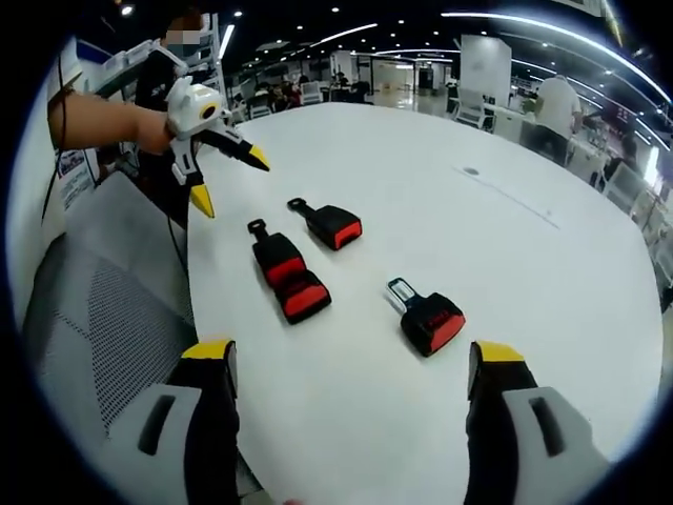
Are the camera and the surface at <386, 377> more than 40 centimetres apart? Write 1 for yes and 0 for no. 0
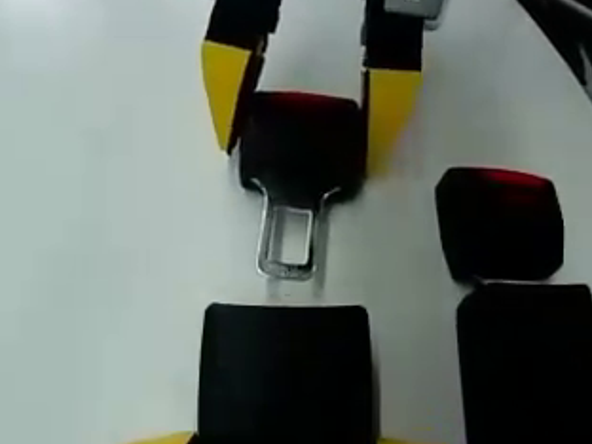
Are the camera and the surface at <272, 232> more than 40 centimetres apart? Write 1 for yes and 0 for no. 0
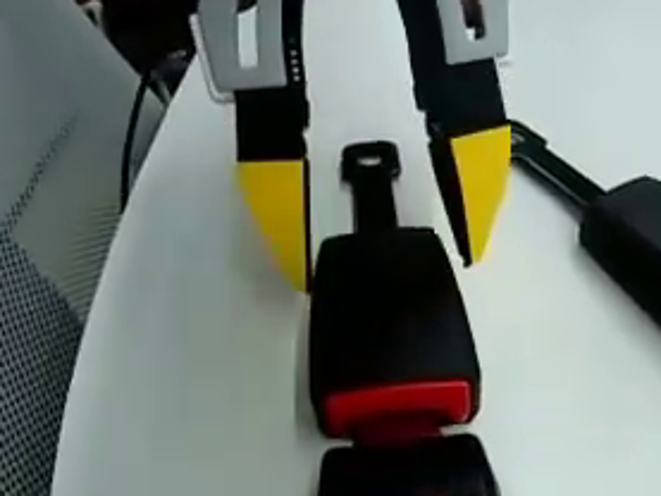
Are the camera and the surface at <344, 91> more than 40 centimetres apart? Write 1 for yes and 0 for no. 0
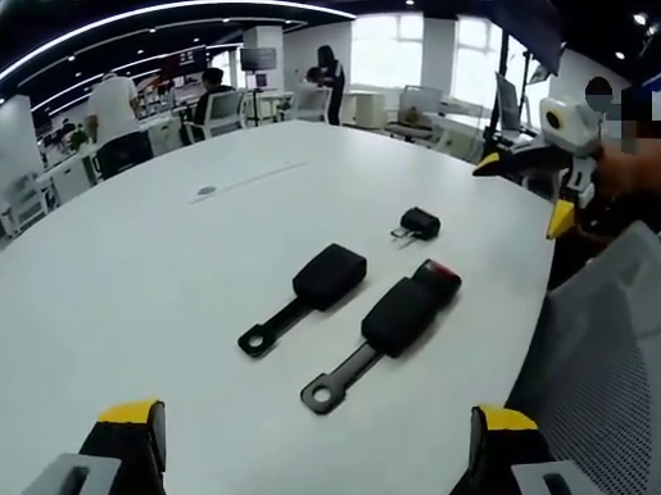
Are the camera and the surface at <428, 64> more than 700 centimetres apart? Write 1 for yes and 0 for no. 0
